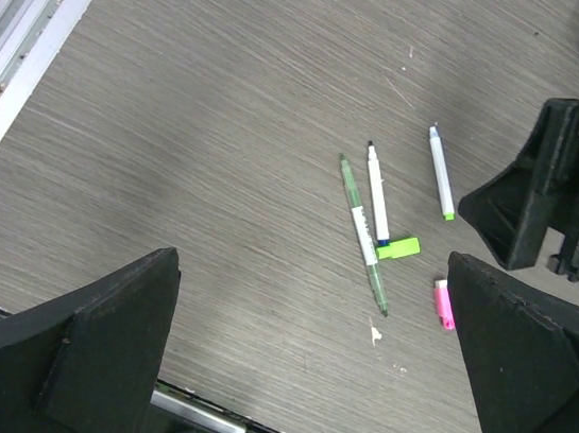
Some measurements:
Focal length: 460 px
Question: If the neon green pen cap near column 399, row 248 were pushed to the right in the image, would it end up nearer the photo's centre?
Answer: no

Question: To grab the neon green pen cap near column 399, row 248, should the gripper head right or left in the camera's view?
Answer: right

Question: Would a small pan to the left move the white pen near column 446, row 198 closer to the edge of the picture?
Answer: yes

